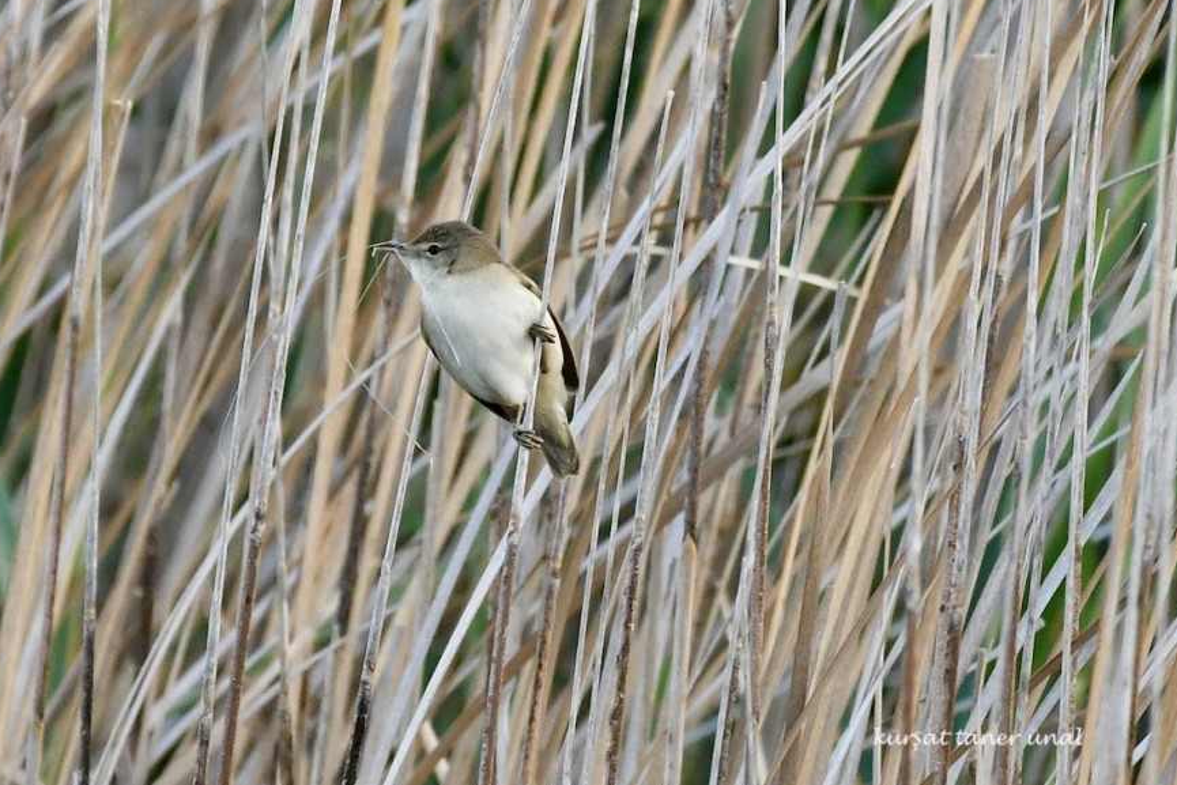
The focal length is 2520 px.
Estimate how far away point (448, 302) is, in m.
1.007
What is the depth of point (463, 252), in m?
1.006
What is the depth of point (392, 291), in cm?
106.2
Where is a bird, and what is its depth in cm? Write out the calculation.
Position in the image: (494, 333)
Opposite edges: (426, 229), (577, 471)
Span in the image = sqrt((577 - 426)**2 + (471 - 229)**2) = 285 px
Actual span ~ 11.5 cm
Distance = focal length * actual span / span in the image = 2520 * 11.5 / 285 = 101.7 cm
